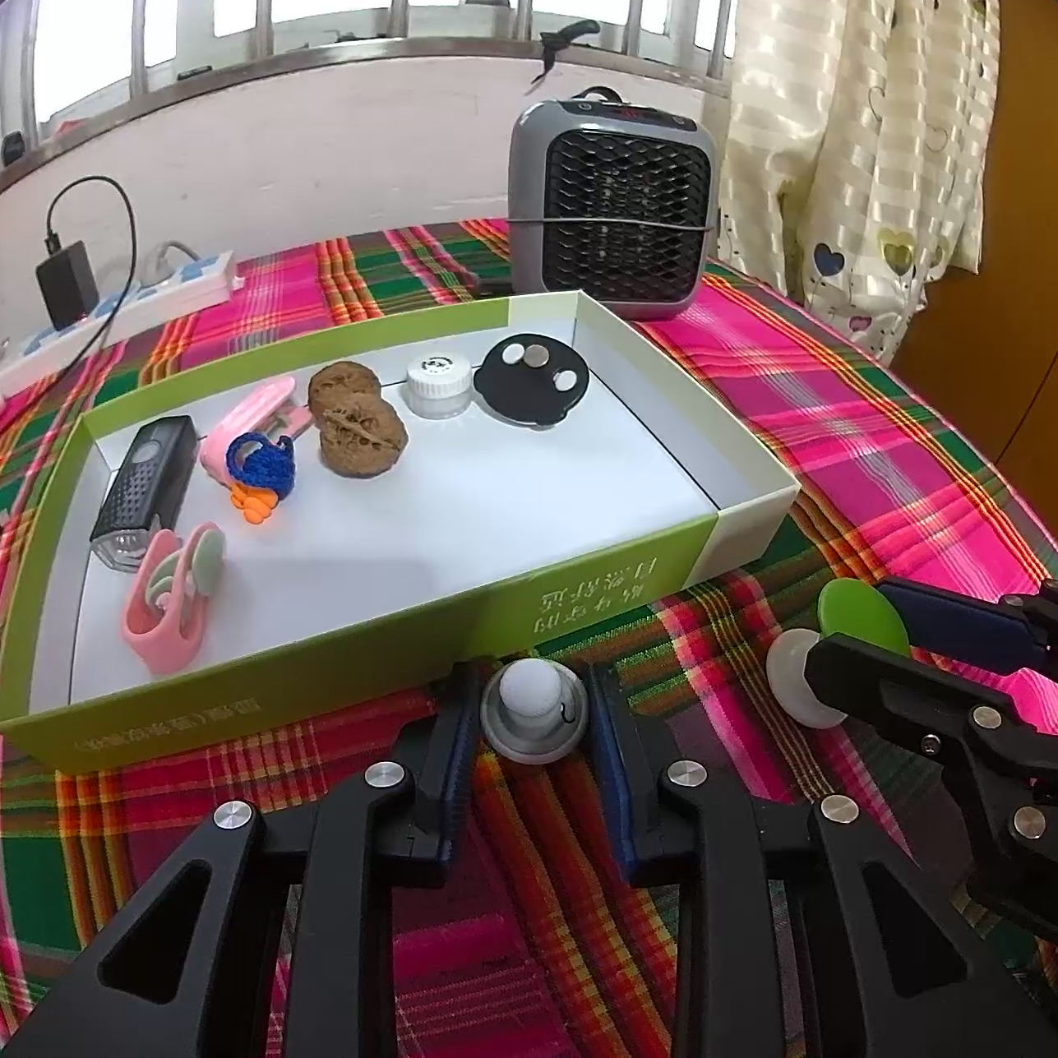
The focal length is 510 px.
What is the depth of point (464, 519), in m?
0.164
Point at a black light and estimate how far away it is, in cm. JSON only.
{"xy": [143, 490], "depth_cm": 13.4}
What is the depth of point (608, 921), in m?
0.091
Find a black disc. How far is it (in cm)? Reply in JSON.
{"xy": [531, 377], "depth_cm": 19.0}
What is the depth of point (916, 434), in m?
0.234
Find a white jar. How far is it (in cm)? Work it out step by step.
Position in the image: (436, 385)
Edge pixels: (404, 383), (471, 388)
Span in pixels = sqrt((471 - 404)**2 + (388 - 383)**2) = 67 px
Physical span ~ 2.6 cm
Distance = focal length * physical span / span in pixels = 510 * 2.6 / 67 = 19.8 cm
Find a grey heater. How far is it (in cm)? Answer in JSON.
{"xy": [612, 210], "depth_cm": 21.8}
